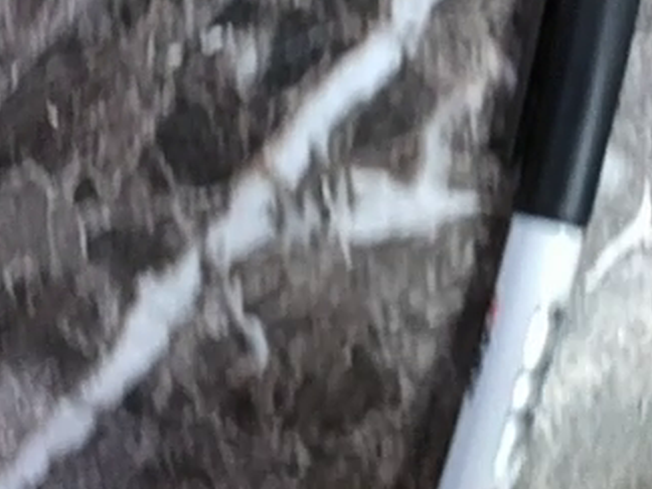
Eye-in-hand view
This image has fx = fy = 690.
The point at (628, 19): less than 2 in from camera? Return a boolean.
false
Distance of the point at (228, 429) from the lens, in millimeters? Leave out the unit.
97
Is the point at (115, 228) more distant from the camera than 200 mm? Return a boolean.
false
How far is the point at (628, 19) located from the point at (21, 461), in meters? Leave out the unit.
0.111
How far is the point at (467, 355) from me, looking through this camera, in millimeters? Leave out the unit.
97
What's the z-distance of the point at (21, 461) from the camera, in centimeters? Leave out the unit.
9.7
